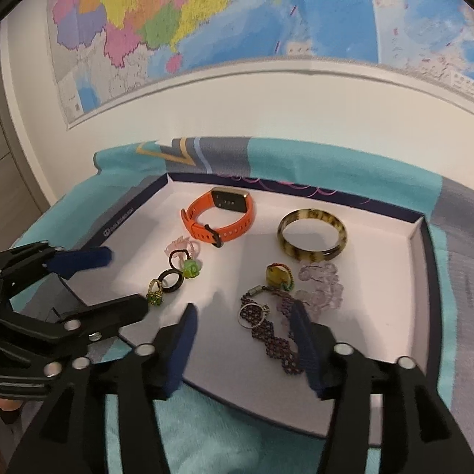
Question: Determine whether the orange watch is narrower than 14 centimetres. (yes/no)
Answer: yes

